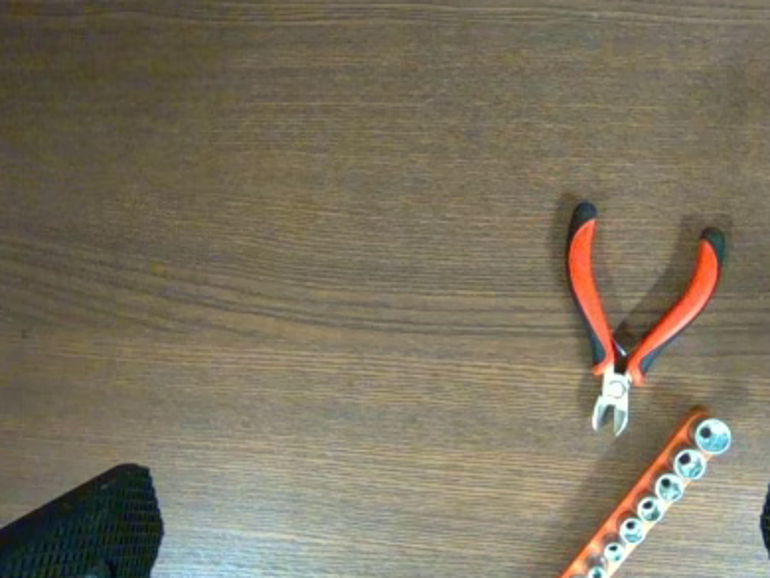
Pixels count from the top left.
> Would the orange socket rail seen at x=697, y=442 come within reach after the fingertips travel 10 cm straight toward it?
no
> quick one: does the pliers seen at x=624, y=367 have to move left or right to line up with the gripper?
left
